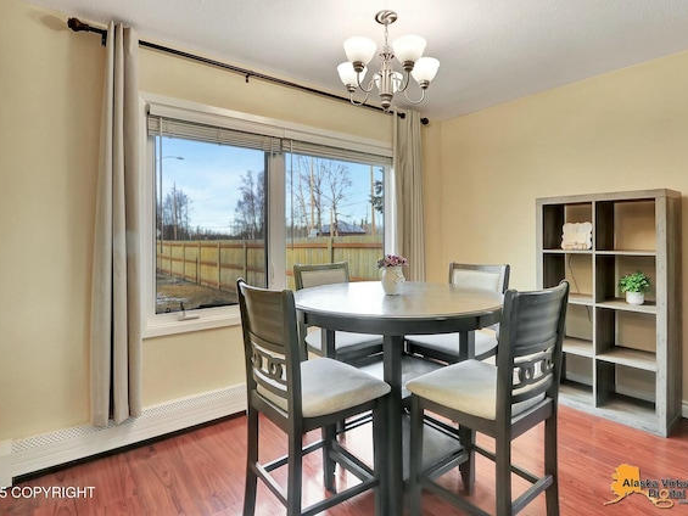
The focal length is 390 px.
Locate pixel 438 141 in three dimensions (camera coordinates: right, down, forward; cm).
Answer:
(97, -119, 401)

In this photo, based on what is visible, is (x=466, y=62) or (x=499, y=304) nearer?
(x=499, y=304)

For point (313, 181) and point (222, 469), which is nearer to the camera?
point (222, 469)

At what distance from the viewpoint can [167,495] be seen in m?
1.88

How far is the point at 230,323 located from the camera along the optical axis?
2.73 metres

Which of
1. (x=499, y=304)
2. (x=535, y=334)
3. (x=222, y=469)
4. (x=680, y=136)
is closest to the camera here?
(x=535, y=334)

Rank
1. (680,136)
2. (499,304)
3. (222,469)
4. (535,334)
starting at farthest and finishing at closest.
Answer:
(680,136), (222,469), (499,304), (535,334)

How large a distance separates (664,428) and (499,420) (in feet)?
5.77

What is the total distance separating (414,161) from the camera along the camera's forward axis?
3.68 meters

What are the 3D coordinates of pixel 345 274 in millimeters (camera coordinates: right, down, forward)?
(10, 119, 2862)

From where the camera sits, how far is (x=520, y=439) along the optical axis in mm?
2342

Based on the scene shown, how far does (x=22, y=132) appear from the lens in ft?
6.72

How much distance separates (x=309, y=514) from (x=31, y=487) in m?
1.56

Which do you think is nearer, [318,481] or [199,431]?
[318,481]

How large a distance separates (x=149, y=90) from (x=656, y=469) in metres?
3.53

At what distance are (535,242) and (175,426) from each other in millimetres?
3015

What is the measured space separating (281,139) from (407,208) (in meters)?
1.31

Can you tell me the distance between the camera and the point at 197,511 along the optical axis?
5.77 feet

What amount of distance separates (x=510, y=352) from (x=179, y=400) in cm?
209

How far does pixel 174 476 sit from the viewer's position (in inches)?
80.0

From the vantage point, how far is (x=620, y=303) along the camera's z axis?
2.61 metres

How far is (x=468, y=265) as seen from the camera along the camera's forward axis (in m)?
2.72

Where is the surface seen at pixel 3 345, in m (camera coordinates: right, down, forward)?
(-1.73, 0.44, 2.03)
